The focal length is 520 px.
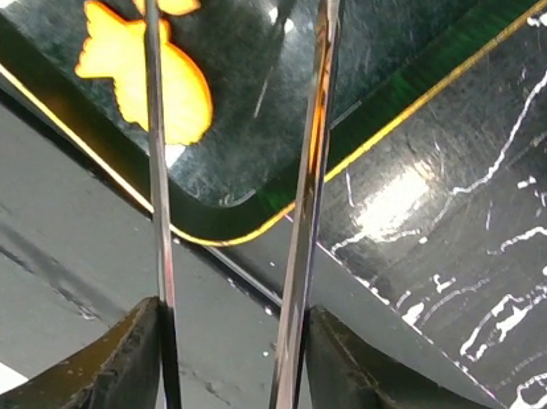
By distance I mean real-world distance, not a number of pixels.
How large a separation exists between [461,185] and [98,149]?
16.8 cm

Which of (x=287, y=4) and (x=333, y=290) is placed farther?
(x=333, y=290)

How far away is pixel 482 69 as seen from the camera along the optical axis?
0.234m

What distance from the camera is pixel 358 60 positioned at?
224 mm

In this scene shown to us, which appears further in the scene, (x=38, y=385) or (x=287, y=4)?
(x=287, y=4)

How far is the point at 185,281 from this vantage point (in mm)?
257

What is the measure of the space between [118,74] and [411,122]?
0.129 metres

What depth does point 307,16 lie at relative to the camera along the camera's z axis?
0.215 metres

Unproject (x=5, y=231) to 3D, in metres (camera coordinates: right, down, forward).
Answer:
(-0.126, 0.013, 0.235)

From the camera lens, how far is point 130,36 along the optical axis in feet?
0.649

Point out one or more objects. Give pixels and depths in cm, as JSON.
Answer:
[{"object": "fish-shaped cookie", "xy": [138, 70], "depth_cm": 20.2}]

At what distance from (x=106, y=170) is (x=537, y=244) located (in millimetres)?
215

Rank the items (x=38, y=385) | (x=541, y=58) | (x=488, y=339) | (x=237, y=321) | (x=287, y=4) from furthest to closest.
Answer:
(x=488, y=339)
(x=237, y=321)
(x=541, y=58)
(x=287, y=4)
(x=38, y=385)

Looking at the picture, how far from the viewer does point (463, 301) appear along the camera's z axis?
0.922ft

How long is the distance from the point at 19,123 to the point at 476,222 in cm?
21.9

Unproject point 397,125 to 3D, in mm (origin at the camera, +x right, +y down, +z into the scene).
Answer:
(55, -35, 240)

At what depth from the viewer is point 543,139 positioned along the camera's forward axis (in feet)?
0.819

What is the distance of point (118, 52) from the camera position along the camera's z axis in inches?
7.89
